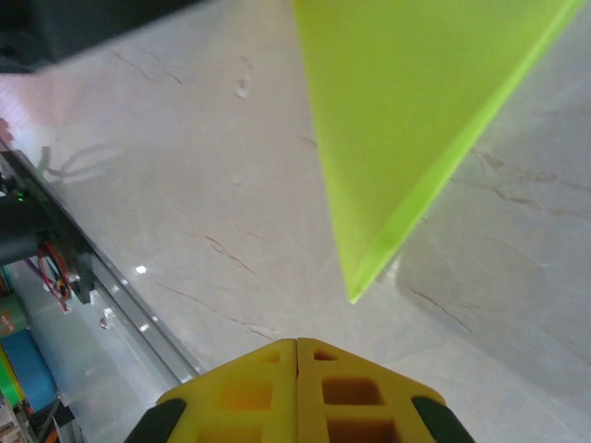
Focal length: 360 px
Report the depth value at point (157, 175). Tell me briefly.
Close to 18.0 centimeters.
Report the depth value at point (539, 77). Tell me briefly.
Close to 6.8 centimeters.
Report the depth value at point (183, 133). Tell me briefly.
Close to 15.3 centimeters.
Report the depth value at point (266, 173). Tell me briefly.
Close to 12.7 centimeters.
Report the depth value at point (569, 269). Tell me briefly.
Close to 7.4 centimeters.
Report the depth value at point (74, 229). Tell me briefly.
Close to 30.5 centimeters.
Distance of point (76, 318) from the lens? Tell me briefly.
It's roughly 40.2 centimeters from the lens.
